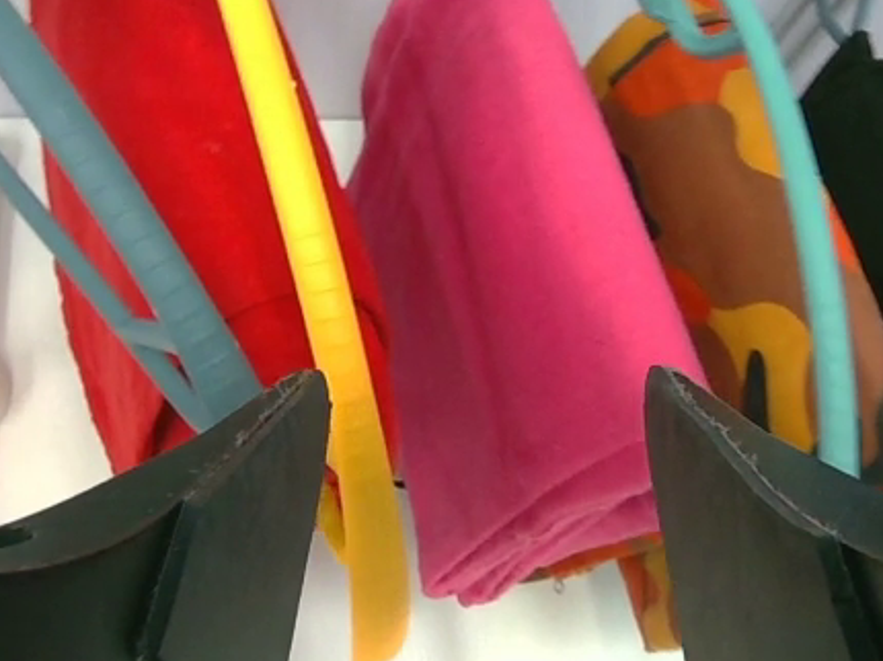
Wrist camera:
In this image, how far are the gripper's fingertips from the cloth at <534, 315>, in millimetres?
Answer: About 135 millimeters
